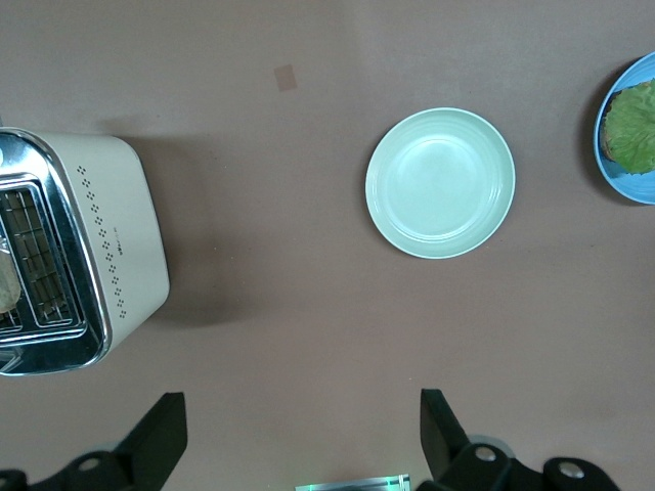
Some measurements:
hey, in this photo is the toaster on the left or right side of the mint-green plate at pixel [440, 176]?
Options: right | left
left
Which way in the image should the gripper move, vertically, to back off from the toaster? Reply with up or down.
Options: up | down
down
